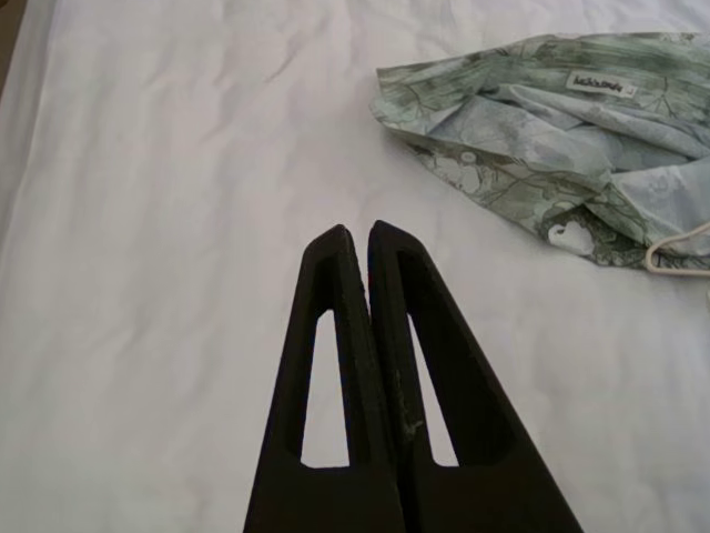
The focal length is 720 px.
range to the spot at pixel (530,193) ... 59.6cm.
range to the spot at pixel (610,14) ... 72.8cm.
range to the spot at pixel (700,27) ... 71.4cm.
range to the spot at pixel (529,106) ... 61.4cm.
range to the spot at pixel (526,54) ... 62.3cm.
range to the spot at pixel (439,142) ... 61.2cm.
